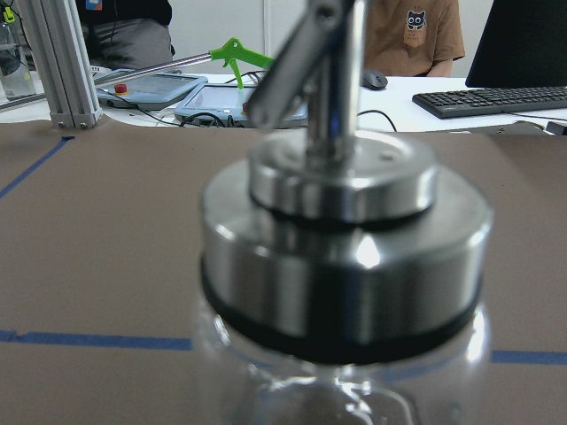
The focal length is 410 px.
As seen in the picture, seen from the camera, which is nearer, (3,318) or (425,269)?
(425,269)

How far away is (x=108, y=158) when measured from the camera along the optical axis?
53.5cm

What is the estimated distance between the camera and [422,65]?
4.806 ft

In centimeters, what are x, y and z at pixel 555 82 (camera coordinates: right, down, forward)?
(47.2, -22.4, 71.1)

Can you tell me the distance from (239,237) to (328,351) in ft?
0.25

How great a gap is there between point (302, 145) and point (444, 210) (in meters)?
0.13

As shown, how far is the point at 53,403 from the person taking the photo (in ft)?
0.82

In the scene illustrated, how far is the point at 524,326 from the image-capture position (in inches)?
12.02

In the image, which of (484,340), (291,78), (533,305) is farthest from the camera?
(533,305)

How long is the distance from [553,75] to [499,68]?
0.11m

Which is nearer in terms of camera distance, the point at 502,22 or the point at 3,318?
the point at 3,318

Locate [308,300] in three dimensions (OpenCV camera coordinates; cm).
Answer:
(1.2, 4.5, 20.6)

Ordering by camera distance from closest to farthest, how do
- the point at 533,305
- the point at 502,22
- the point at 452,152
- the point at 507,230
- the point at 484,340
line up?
the point at 484,340 → the point at 533,305 → the point at 507,230 → the point at 452,152 → the point at 502,22

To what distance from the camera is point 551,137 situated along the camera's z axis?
23.70 inches

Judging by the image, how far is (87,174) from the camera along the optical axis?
19.60 inches

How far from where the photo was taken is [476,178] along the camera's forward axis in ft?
1.63

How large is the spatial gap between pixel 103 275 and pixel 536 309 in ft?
1.16

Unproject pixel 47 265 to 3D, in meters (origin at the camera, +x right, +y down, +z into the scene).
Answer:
(-0.208, 0.047, 0.359)

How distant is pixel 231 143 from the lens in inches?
22.77

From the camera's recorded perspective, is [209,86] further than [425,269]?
Yes

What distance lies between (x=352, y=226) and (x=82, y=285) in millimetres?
240

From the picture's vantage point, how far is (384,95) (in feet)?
3.53

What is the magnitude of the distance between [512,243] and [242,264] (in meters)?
0.29
